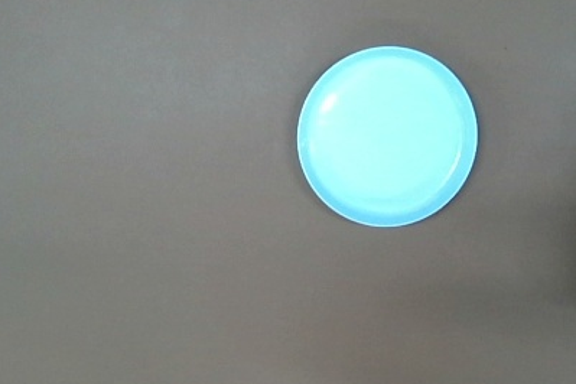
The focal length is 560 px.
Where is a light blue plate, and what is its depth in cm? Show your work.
Position in the image: (389, 120)
Edges: (298, 136), (477, 136)
Apparent size = 477 − 298 = 179 px
Actual size ≈ 18.5 cm
Distance = focal length × actual size ÷ apparent size = 560 × 18.5 ÷ 179 = 57.9 cm
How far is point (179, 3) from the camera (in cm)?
59.8
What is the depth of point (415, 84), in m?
0.58
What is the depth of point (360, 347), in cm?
64.2
